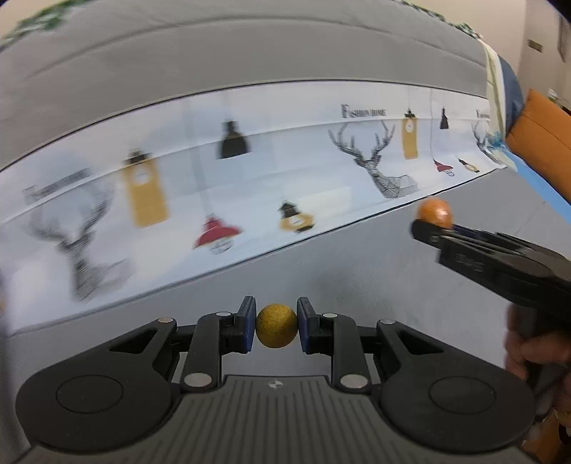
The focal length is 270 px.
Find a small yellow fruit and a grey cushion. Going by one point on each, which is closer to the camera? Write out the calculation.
Small yellow fruit: at (277, 330), depth ~ 12.3 cm
Grey cushion: at (250, 54), depth ~ 37.4 cm
Comparison: 12.3 < 37.4
Answer: small yellow fruit
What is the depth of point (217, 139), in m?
0.424
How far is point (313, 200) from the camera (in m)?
0.498
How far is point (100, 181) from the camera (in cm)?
36.7
